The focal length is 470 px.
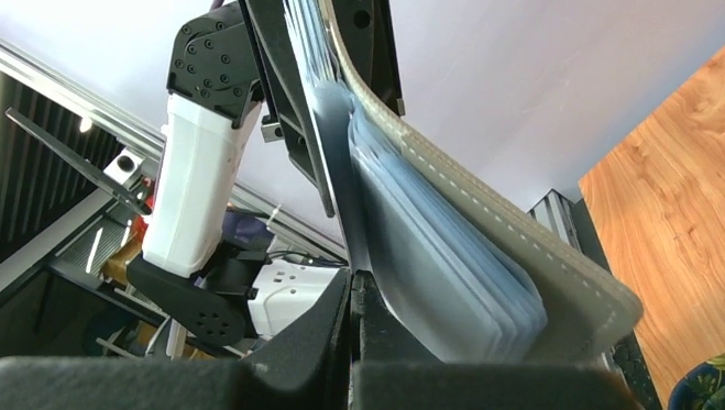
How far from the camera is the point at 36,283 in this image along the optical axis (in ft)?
13.53

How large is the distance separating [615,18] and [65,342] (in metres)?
4.78

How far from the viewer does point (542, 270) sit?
0.10 m

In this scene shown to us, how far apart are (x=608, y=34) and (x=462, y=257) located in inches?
23.14

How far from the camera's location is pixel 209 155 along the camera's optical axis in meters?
0.36

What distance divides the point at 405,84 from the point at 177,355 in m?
0.46

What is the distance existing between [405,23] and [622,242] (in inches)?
14.64

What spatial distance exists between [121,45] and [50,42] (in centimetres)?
11.7

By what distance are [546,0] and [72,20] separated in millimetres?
652

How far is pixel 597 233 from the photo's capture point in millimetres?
550

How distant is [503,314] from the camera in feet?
0.33

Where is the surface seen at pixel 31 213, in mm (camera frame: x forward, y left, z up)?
(4009, 2770, -77)

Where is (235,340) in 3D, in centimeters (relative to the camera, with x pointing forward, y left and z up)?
(45.0, 12.0, -12.9)

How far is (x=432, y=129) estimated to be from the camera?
684 mm

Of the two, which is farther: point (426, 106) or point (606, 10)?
point (426, 106)

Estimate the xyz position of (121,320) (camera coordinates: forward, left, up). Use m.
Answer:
(4.313, 2.188, -1.054)

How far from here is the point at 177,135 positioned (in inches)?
13.95

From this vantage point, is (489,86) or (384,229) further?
(489,86)

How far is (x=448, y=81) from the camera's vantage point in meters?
0.64

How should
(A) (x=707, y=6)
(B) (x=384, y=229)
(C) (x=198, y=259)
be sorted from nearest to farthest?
(B) (x=384, y=229) < (C) (x=198, y=259) < (A) (x=707, y=6)

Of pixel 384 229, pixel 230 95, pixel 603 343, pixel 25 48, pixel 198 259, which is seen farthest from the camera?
pixel 25 48

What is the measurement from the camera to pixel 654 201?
492mm
